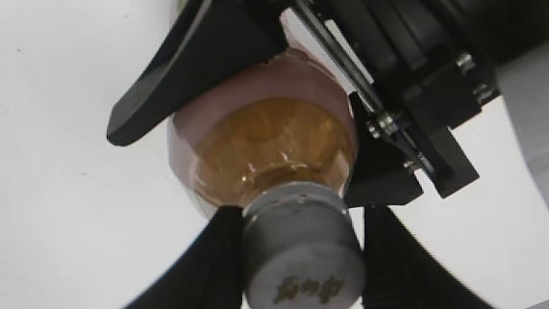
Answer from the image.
### How close are the fingertips to the spot at <304, 263>, distance-wise, in cm?
1.7

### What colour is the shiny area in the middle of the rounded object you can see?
It is an orange-brown, amber colour.

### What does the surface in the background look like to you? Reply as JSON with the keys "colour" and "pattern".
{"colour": "white", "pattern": "plain"}

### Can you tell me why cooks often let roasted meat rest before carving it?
Resting helps the meat hold on to its juices, so less runs out when it is cut.

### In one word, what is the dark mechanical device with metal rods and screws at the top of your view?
Gripper

